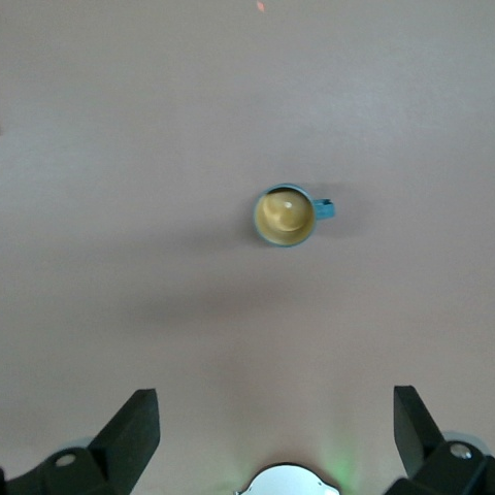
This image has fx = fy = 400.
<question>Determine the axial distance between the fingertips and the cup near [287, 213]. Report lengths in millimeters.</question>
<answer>444 millimeters</answer>
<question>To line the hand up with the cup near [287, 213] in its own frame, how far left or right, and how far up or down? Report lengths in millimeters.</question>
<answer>left 8 millimeters, up 61 millimeters</answer>
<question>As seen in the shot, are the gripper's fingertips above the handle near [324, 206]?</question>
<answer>no</answer>
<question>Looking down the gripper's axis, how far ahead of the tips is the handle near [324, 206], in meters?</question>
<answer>0.403 meters</answer>
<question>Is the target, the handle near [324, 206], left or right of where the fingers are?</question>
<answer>right</answer>
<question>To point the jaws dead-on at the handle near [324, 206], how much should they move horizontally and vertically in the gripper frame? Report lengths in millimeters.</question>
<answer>right 45 millimeters, up 72 millimeters</answer>
